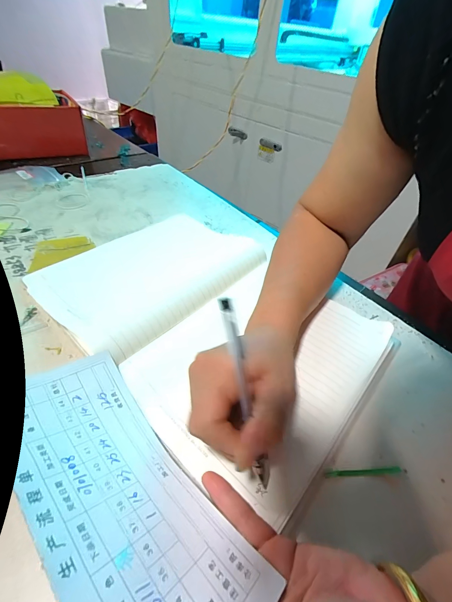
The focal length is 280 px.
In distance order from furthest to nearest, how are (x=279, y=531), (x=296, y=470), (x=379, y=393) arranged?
(x=379, y=393), (x=296, y=470), (x=279, y=531)

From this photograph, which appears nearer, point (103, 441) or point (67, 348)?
point (103, 441)

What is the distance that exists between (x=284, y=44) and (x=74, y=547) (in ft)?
6.669

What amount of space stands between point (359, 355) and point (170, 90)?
4.993ft

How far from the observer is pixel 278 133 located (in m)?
1.109

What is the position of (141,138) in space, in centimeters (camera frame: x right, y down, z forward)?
(-60.7, -117.4, 204.1)

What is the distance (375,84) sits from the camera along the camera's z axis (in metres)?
0.212

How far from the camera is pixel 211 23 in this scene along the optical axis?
1.367m

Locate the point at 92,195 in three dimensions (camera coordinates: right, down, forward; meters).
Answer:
(-0.243, -0.191, 0.515)

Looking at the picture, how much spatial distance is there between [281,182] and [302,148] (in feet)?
0.546

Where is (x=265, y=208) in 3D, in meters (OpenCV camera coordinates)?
(0.189, -0.442, 1.350)

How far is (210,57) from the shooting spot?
3.747 ft

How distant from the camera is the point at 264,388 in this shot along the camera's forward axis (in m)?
0.195

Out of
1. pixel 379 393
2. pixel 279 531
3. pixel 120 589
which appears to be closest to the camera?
pixel 120 589

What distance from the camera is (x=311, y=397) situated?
263 millimetres

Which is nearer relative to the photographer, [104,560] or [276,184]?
[104,560]

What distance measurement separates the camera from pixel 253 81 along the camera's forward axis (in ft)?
3.376

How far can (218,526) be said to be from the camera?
182mm

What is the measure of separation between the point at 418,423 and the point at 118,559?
25.8cm

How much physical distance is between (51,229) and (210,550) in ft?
1.482

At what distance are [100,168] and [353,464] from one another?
2.300 feet

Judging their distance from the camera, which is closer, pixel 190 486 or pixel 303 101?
pixel 190 486

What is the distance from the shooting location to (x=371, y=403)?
267 millimetres
